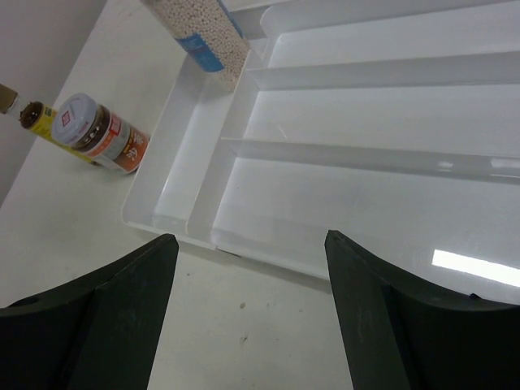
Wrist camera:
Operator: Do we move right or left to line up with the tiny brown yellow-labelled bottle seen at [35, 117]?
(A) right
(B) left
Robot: B
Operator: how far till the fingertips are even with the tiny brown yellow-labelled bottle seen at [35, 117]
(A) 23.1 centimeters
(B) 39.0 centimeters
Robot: A
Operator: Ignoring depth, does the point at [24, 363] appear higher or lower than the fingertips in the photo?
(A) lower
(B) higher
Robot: A
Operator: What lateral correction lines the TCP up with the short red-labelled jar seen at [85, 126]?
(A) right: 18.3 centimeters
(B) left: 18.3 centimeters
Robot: B
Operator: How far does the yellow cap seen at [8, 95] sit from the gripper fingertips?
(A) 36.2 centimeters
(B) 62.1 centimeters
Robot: A
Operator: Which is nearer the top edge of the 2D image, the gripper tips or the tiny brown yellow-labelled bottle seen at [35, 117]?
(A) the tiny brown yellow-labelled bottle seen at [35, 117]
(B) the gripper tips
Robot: A
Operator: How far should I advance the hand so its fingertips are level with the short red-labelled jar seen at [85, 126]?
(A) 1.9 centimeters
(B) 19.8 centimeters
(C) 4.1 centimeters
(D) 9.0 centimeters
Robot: B
